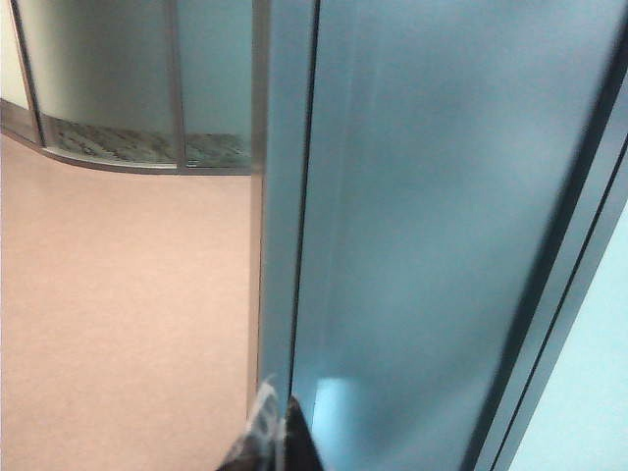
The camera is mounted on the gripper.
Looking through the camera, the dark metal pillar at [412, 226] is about 0.3m away.
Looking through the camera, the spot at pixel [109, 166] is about 2.5m away.
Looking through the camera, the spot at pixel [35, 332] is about 1.4m away.
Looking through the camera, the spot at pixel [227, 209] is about 2.2m away.
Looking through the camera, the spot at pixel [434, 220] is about 0.4m away.
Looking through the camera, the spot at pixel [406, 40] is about 0.3m away.
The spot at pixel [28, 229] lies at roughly 1.9m from the camera.
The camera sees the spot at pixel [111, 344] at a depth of 1.4m.
